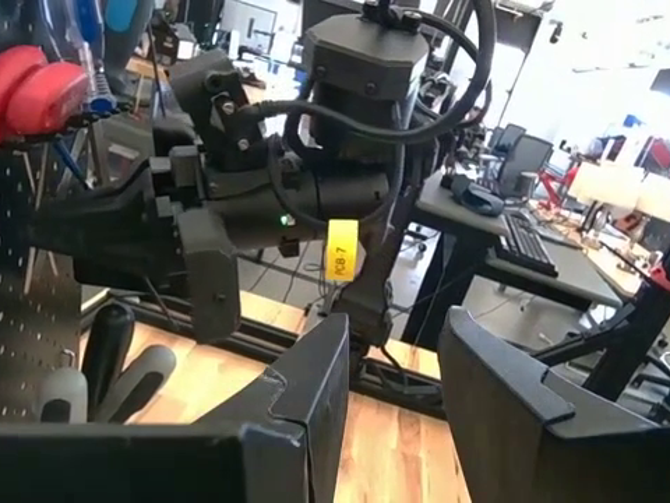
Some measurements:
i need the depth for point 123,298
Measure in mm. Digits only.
696
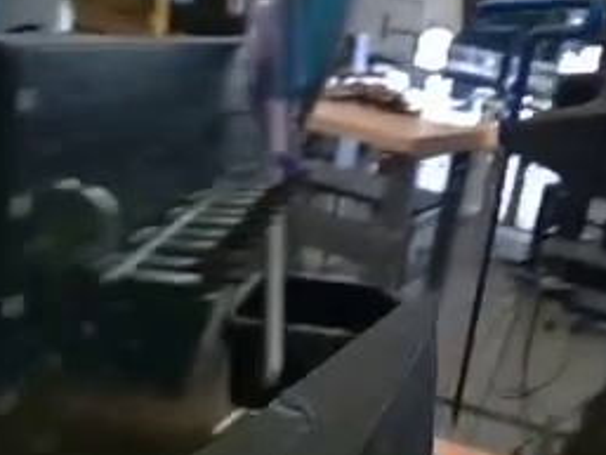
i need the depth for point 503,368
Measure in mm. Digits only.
2865
